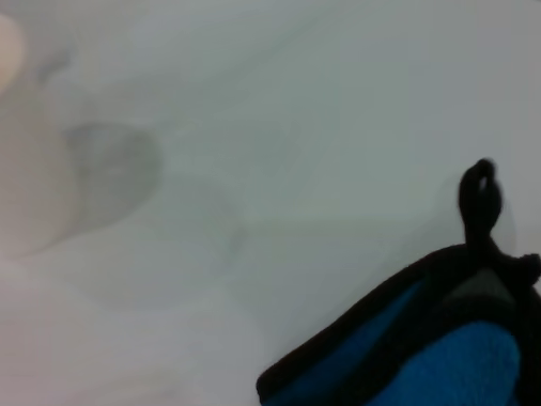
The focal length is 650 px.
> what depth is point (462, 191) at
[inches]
10.2 inches.
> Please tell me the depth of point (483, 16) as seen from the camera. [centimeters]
33.2 centimeters.
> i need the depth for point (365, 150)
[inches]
11.3 inches.
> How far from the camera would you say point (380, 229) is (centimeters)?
25.8 centimeters.
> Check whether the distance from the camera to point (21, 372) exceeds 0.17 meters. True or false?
True.
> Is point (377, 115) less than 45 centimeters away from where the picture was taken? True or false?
True.
